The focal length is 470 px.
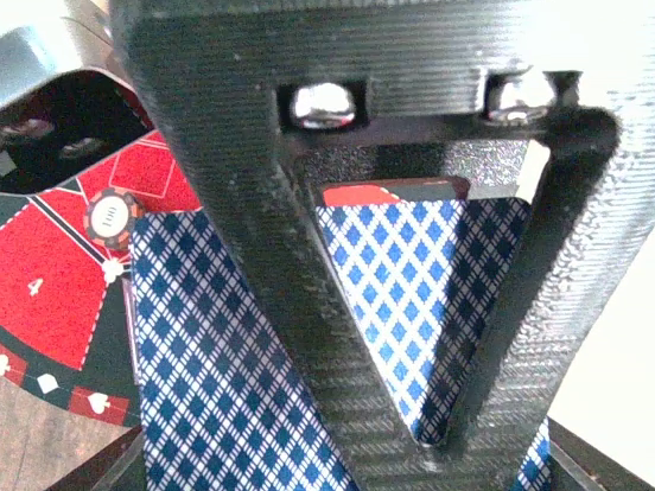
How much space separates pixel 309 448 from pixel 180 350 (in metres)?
0.025

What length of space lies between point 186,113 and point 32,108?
0.197 ft

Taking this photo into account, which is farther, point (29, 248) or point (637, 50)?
point (29, 248)

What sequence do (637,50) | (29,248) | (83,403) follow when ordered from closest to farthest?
(637,50), (83,403), (29,248)

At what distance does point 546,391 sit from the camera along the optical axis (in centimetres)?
6.0

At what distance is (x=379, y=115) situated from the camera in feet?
0.162

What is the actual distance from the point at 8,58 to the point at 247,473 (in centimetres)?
7.5

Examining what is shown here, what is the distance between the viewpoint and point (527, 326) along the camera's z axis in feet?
0.189

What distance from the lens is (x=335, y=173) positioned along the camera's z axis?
4.22 inches

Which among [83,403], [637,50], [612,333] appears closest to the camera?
[637,50]

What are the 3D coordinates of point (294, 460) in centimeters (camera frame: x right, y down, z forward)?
(-0.5, 3.3, 7.1)

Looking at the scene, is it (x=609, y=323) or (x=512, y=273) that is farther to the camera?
(x=609, y=323)

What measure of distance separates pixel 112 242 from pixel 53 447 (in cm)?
14.4

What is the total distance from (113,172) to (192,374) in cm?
30.8

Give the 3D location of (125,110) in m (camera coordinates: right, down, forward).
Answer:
(-0.046, -0.031, 0.109)

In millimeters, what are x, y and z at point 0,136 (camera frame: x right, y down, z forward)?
(-63, -21, 93)

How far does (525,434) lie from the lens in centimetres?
6.2

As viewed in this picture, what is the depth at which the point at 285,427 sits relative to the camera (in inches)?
2.80

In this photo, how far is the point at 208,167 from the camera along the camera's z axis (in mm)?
51

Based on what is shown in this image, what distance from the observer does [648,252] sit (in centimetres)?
25.2

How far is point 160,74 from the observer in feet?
0.157

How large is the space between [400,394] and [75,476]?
0.047 metres

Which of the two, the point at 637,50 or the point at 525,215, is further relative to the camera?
the point at 525,215
